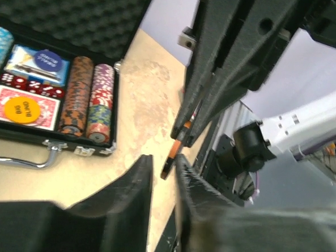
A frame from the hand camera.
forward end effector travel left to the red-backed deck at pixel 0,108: 17.4cm.
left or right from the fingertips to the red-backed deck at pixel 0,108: Left.
